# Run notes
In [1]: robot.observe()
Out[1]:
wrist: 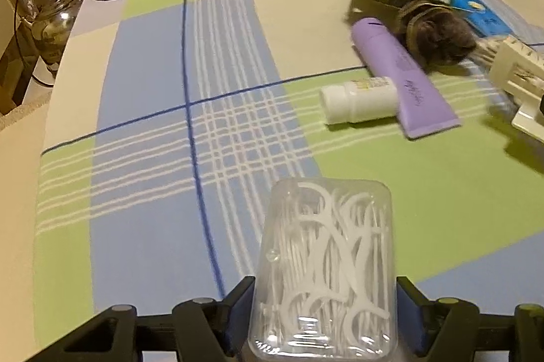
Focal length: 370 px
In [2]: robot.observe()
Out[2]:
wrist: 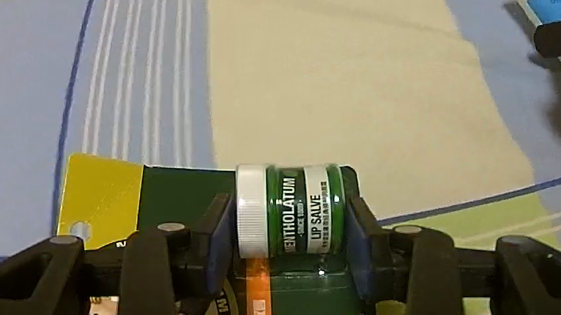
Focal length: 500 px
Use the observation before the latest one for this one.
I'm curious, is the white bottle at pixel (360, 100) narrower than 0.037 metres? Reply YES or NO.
YES
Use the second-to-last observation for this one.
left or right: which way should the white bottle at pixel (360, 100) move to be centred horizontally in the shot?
left
